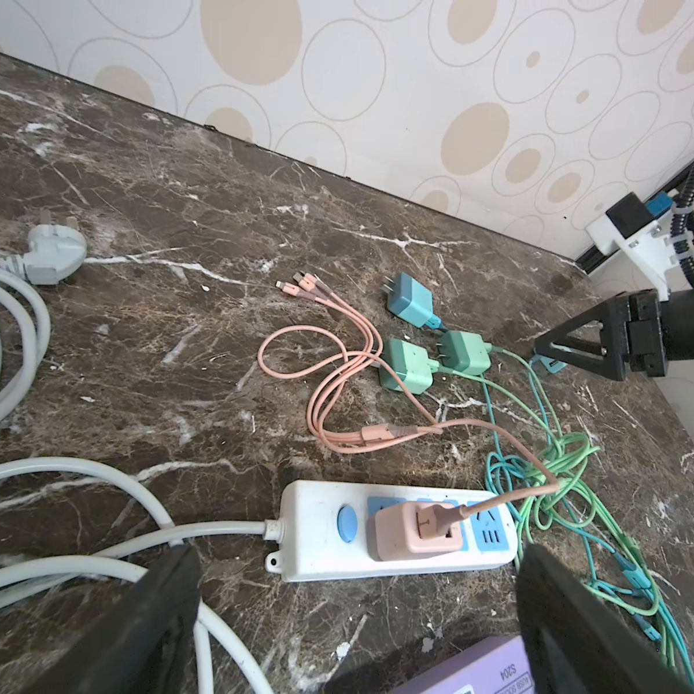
Question: If a photographer sorted just the teal charger plug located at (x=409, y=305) and the white power strip into near and far layers, would the white power strip go in the foreground or the background?
Answer: the foreground

Question: Which side of the photo, bottom or top, should a crop start from so that the white power strip disappears before the teal charger plug?
Answer: bottom

Question: First claim: the white power strip is not nearer the camera than the teal charger plug. Second claim: the teal charger plug is not nearer the camera than the white power strip. Which is mistaken, the first claim or the second claim?
Answer: the first claim

Question: Turn the image upside down: which of the white power strip or the teal charger plug would now appear lower?
Answer: the teal charger plug

